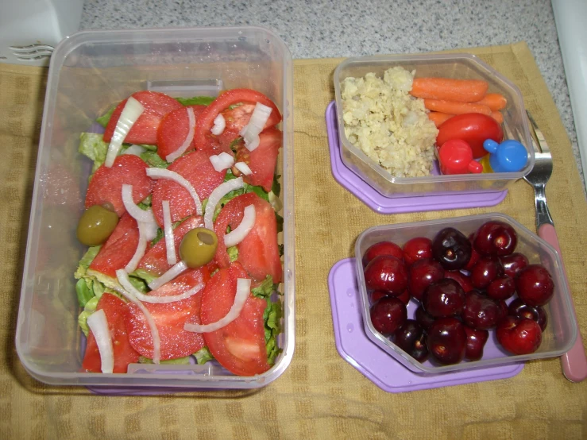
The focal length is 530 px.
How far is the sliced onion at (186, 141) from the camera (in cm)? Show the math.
Edges: (192, 107), (168, 162)
Real size: about 4.1 cm
Size in the image = sqrt((192 - 168)^2 + (162 - 107)^2) = 60 px
Depth = focal length * real size / size in the image = 530 * 4.1 / 60 = 36.2 cm
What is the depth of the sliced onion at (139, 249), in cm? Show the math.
Edges: (145, 222), (130, 273)
Real size: about 3.4 cm
Size in the image = sqrt((145 - 130)^2 + (273 - 222)^2) = 53 px
Depth = focal length * real size / size in the image = 530 * 3.4 / 53 = 34.0 cm
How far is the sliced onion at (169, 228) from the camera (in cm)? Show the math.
Edges: (165, 200), (172, 264)
Real size: about 4.1 cm
Size in the image = sqrt((172 - 165)^2 + (264 - 200)^2) = 64 px
Depth = focal length * real size / size in the image = 530 * 4.1 / 64 = 34.0 cm
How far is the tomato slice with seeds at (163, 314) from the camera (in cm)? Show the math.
Edges: (188, 270), (187, 356)
Real size: about 5.3 cm
Size in the image = sqrt((188 - 187)^2 + (356 - 270)^2) = 86 px
Depth = focal length * real size / size in the image = 530 * 5.3 / 86 = 32.7 cm
